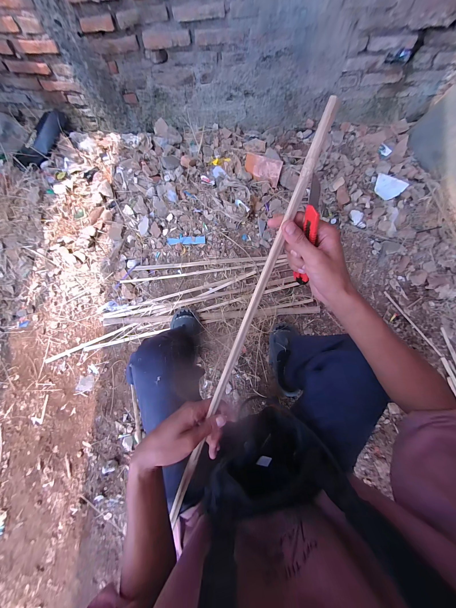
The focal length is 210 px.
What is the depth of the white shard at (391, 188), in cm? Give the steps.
Edge pixels: (377, 175), (407, 187)
True size ≈ 17.9 cm
Apparent size = sqrt((407 - 377)^2 + (187 - 175)^2) = 32 px
Distance from the camera = focal length * true size / apparent size = 210 * 17.9 / 32 = 117.5 cm
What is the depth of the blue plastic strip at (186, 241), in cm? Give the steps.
Edge pixels: (166, 241), (205, 240)
True size ≈ 20.1 cm
Apparent size = sqrt((205 - 166)^2 + (241 - 240)^2) = 39 px
Distance from the camera = focal length * true size / apparent size = 210 * 20.1 / 39 = 108.2 cm
